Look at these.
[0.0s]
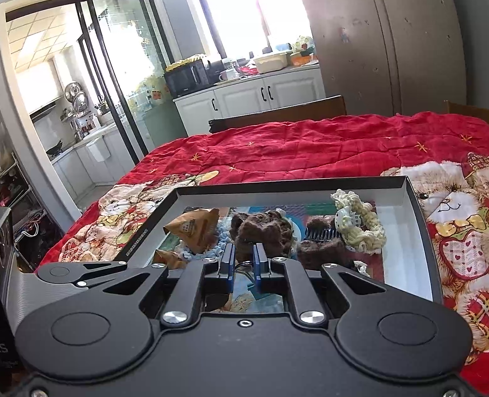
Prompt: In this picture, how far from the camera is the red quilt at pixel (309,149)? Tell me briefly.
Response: It's 0.40 meters away.

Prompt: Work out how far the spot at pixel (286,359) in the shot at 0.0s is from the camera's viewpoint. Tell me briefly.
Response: Around 0.04 meters.

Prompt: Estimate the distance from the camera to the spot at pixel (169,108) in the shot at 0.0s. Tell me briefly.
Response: It's roughly 2.08 meters from the lens.

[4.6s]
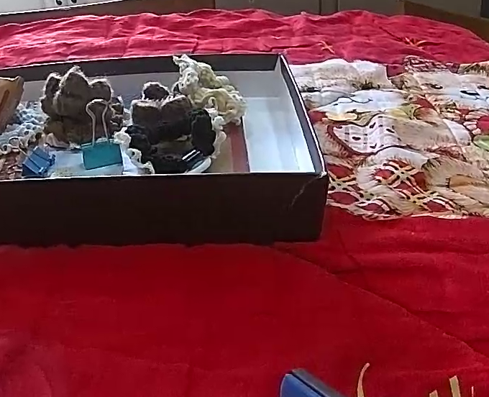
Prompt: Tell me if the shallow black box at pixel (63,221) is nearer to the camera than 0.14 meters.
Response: no

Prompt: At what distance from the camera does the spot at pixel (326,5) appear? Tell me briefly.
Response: Roughly 1.49 meters.

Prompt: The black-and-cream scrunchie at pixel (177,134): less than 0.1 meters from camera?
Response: no

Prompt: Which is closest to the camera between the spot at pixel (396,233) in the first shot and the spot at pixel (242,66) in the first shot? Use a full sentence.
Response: I'd say the spot at pixel (396,233) in the first shot.

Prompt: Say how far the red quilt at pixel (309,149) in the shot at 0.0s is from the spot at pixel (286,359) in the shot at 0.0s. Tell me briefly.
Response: About 0.40 meters.

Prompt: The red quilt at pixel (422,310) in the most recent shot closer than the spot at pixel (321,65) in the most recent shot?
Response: yes

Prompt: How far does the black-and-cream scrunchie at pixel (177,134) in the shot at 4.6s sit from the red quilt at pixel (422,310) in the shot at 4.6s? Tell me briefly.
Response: 0.20 meters or so.

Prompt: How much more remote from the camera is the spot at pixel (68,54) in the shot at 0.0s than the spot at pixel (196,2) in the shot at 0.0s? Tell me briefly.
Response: Looks like 0.80 meters.

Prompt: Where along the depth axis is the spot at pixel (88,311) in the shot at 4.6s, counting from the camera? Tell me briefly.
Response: 0.24 meters or so.

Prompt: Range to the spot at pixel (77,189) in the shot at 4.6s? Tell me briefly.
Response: 0.27 meters.

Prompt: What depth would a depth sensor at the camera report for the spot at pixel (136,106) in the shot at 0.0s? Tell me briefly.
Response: About 1.78 meters from the camera.

